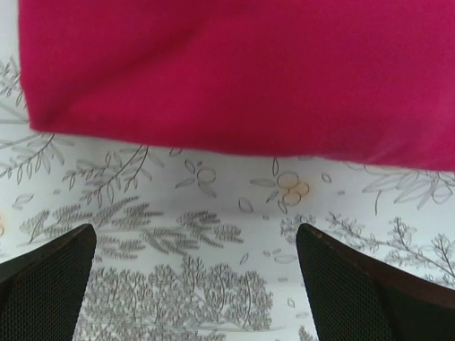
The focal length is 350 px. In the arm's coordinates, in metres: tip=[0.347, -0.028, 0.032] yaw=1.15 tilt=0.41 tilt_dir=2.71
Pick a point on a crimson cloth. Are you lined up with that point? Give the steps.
Crimson cloth: at (354, 63)
Spot straight below the gripper: (195, 209)
Offset right in the picture: about 0.054 m
Offset up in the picture: about 0.068 m
Picture right, in the arm's axes = (cos(yaw), sin(yaw)) = (cos(1.15), sin(1.15)) = (0.408, 0.913)
Picture up, in the arm's axes = (-sin(yaw), cos(yaw)) = (-0.913, 0.408)
Move = offset right * picture right + offset up * picture up = 0.054 * (0.408, 0.913) + 0.068 * (-0.913, 0.408) = (-0.040, 0.077) m
Goal = tip + move = (0.347, -0.028) + (-0.040, 0.077) = (0.307, 0.049) m
Length of the move = sqrt((-0.040)^2 + 0.077^2) = 0.087 m
Lined up (within 0.02 m)? 0.087 >= 0.02, so no
